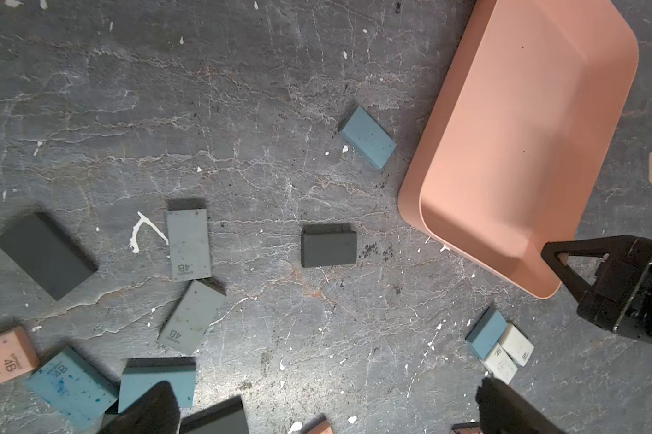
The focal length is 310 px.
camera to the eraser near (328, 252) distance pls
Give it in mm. 239 mm
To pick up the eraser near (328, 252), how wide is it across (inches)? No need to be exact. 2 in
